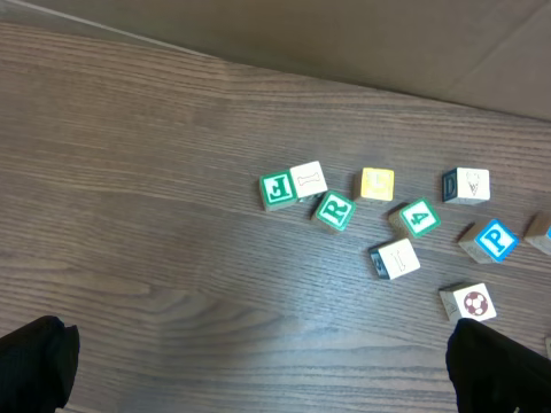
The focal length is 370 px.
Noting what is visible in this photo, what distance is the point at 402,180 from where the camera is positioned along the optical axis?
39.8 cm

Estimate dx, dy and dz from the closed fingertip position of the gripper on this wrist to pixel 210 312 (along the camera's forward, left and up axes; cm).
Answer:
(26.6, 5.6, -7.0)

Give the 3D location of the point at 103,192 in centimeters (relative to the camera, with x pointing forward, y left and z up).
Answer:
(37.7, 17.9, 1.5)

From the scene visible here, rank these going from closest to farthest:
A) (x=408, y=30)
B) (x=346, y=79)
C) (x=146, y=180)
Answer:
(x=408, y=30) → (x=146, y=180) → (x=346, y=79)

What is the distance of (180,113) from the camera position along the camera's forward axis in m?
0.398

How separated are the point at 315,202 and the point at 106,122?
0.788 ft

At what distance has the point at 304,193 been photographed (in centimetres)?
35.7

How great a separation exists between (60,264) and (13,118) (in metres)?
0.172

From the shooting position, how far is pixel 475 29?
0.313 metres

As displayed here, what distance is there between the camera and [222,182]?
386 mm

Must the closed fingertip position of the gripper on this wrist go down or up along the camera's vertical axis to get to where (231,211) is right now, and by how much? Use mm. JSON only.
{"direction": "up", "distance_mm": 29}

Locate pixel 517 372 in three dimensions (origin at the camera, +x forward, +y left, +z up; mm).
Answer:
(70, -44, -30)

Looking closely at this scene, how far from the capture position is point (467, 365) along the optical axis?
0.084m

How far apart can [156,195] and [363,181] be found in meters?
0.208

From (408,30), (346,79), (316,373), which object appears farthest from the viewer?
(346,79)

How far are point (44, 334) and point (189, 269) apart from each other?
11.30 inches

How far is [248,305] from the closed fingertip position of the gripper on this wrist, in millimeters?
278

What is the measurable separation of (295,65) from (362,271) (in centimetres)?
23.1

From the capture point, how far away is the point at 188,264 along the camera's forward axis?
36.9 centimetres

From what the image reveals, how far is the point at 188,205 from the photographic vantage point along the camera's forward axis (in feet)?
1.246

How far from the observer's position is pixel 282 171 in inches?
14.17

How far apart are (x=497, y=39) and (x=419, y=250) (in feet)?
0.649

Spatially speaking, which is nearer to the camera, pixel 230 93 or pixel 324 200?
pixel 324 200

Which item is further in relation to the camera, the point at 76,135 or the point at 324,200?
the point at 76,135

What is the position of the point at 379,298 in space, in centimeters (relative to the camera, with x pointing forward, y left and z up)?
(37.4, -10.1, -9.1)

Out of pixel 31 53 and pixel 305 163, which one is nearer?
pixel 305 163

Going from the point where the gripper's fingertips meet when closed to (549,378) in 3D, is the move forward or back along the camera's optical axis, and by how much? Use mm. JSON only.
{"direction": "back", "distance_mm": 28}
